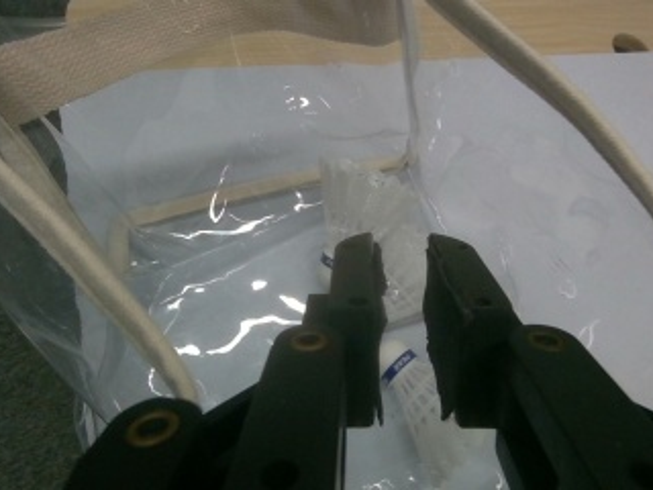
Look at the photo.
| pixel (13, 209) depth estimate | 97 millimeters. |
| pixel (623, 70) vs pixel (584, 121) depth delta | 305 millimeters. |
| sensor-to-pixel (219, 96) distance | 323 millimeters. |
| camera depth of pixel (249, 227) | 293 millimeters. |
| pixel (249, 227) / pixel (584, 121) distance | 215 millimeters. |
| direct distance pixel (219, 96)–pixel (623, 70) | 393 millimeters. |
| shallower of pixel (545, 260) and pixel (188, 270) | Pixel (188, 270). |
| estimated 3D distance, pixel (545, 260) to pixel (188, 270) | 257 millimeters. |
